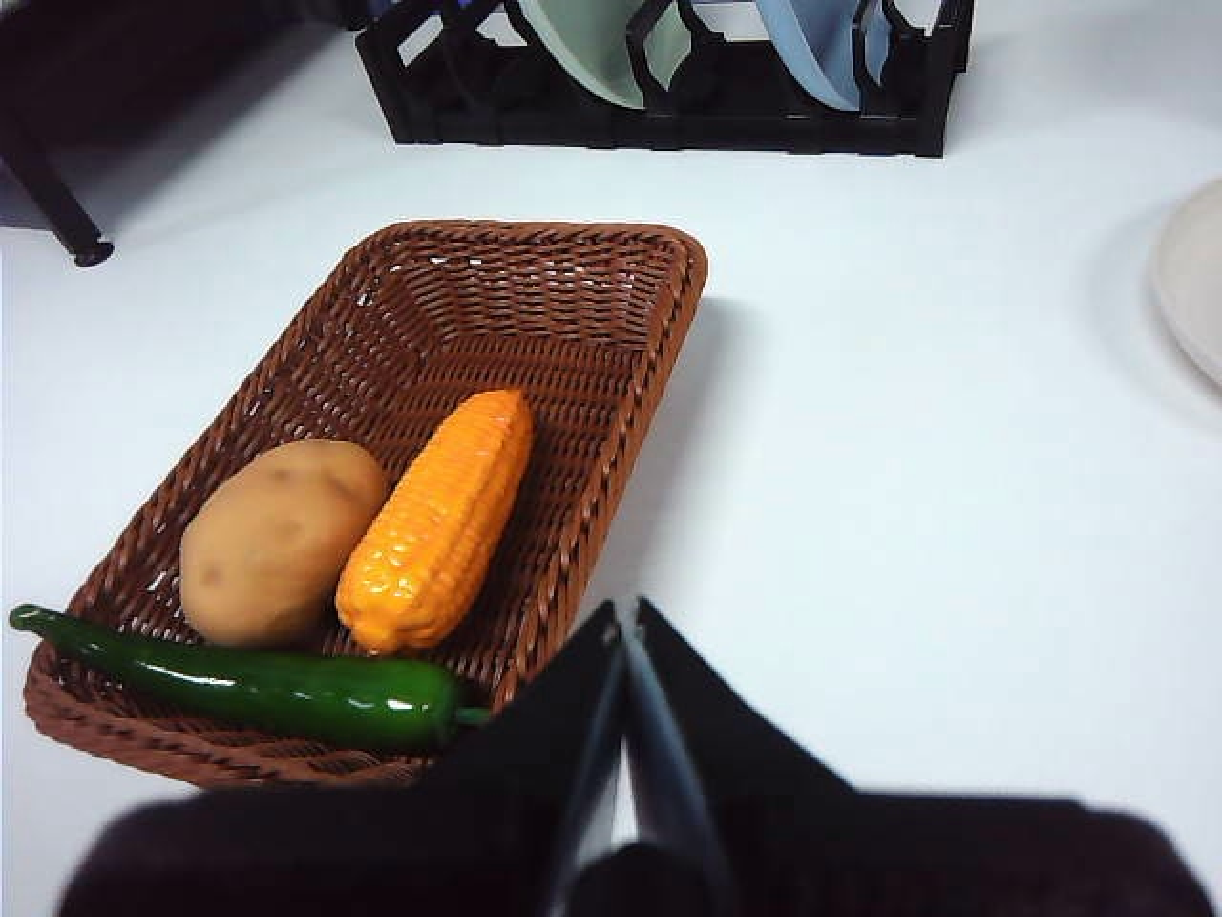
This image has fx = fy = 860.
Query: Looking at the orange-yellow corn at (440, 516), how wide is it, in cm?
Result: Maybe 4.6 centimetres.
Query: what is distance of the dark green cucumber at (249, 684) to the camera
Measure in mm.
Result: About 308 millimetres from the camera.
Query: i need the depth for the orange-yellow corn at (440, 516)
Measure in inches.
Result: Around 12.8 inches.
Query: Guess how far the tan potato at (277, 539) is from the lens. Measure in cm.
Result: Somewhere near 32.5 centimetres.
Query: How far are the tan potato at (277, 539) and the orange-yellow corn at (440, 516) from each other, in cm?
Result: Estimated: 6.1 centimetres.
